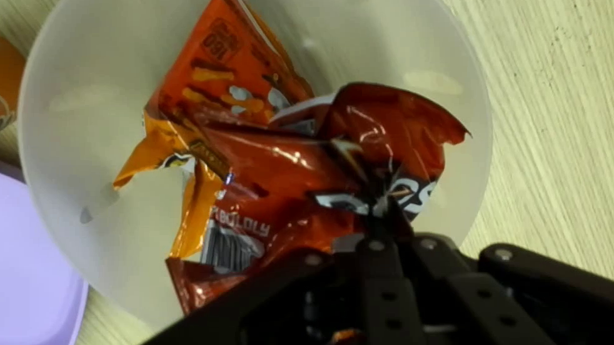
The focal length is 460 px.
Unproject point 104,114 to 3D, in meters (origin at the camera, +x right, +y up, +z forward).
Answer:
(-0.101, 0.029, 0.223)

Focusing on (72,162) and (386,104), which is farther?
(72,162)

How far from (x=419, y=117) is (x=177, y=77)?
0.375ft

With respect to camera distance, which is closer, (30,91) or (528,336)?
(528,336)

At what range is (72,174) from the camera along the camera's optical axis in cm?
20.8

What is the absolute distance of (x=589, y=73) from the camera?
27.7cm

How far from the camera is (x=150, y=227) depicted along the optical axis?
9.81 inches

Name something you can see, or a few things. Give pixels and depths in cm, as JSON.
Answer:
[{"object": "translucent white bowl", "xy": [70, 219], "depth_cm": 20.9}, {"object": "orange bag", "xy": [221, 81], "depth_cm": 21.8}, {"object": "shiny red bag", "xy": [290, 175], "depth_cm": 15.9}]

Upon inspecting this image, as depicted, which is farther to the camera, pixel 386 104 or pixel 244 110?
pixel 244 110

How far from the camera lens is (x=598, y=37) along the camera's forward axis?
0.268 m

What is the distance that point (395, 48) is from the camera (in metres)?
0.247

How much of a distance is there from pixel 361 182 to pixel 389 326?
7.3 cm

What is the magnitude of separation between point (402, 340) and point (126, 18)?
0.194 m

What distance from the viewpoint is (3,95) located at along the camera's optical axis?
0.744 ft

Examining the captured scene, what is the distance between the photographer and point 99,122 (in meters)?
0.221

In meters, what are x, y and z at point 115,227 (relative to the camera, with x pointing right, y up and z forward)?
(-0.098, -0.028, 0.230)

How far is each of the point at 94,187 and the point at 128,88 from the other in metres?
0.060

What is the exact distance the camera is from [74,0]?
15.9cm
